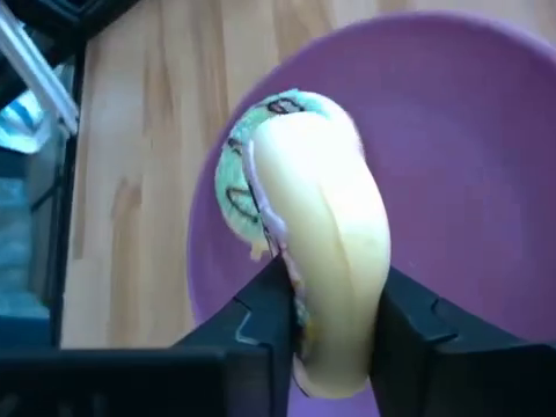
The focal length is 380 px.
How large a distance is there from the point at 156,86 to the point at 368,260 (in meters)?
0.29

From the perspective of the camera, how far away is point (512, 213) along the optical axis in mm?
149

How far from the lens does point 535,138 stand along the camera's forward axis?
0.14 meters

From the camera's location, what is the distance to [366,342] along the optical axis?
8.2 cm

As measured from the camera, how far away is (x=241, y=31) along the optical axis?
10.95 inches

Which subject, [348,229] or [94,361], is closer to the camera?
[94,361]

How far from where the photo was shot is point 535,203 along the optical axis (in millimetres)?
143

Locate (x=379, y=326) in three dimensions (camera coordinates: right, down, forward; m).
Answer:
(0.022, 0.025, 0.079)

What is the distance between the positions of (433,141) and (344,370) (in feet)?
0.42

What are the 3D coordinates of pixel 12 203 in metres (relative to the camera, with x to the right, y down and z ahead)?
(-1.527, -0.030, 2.226)

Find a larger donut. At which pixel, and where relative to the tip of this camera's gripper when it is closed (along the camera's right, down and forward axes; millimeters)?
[315,255], offset (-8, -9, -30)

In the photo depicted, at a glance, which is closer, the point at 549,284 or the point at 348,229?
the point at 348,229

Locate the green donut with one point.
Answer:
[239, 174]

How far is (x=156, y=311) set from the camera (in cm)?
25.8

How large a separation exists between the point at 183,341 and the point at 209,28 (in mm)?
292

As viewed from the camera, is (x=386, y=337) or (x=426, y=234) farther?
(x=426, y=234)

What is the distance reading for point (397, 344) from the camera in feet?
0.23

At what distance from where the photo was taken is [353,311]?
0.258 feet

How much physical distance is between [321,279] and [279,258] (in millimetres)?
23
